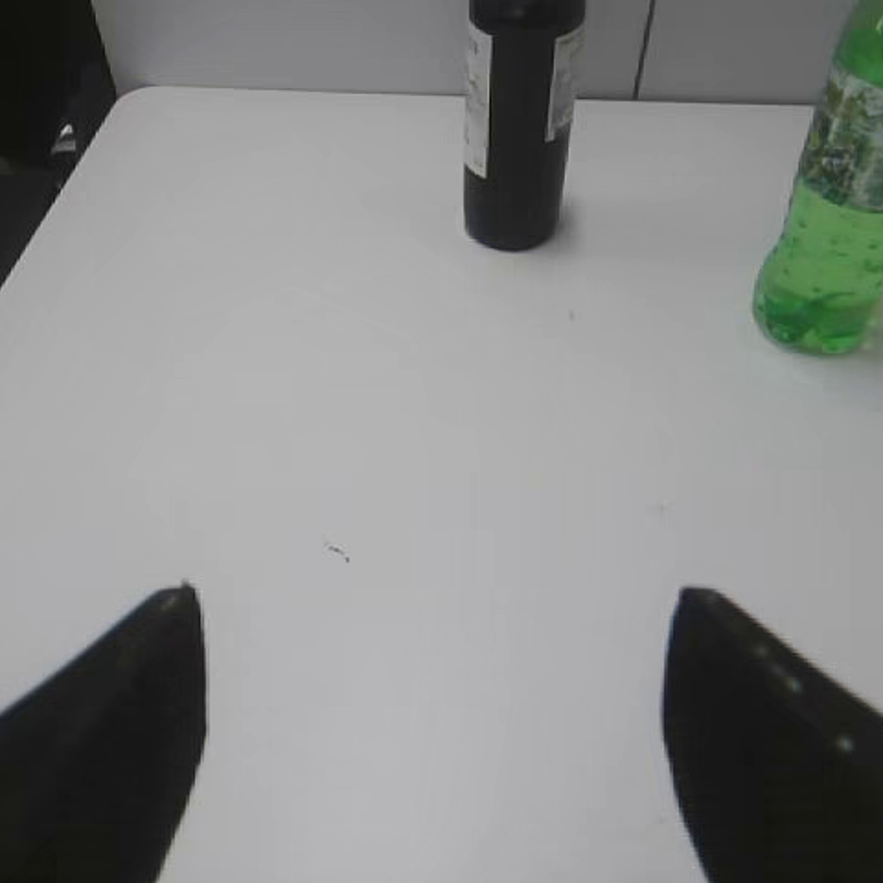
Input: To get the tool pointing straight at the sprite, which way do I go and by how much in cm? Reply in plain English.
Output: Move 18.3 cm right and 2.0 cm up to align with the sprite.
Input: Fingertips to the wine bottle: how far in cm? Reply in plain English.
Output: It's 39.4 cm.
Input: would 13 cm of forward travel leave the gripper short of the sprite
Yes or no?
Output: Yes.
